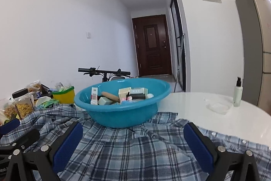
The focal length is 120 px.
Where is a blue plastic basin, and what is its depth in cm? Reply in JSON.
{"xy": [121, 113], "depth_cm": 29.5}
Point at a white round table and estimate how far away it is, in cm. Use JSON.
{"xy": [230, 119], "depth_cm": 28.1}
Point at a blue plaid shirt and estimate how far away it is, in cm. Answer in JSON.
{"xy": [137, 156], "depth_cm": 23.6}
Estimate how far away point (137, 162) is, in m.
0.215
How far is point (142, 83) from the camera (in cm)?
54.7
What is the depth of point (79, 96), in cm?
38.4
